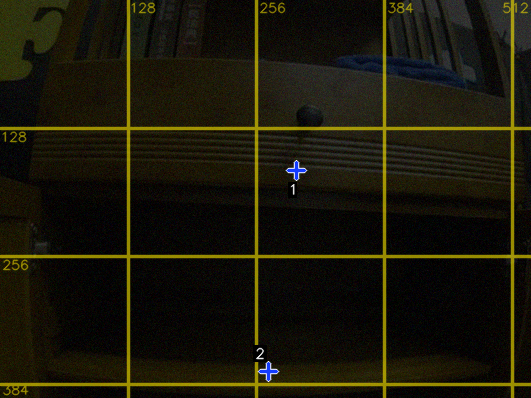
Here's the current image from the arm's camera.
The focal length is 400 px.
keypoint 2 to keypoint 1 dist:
265 mm
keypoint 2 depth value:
417 mm
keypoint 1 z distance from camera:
383 mm
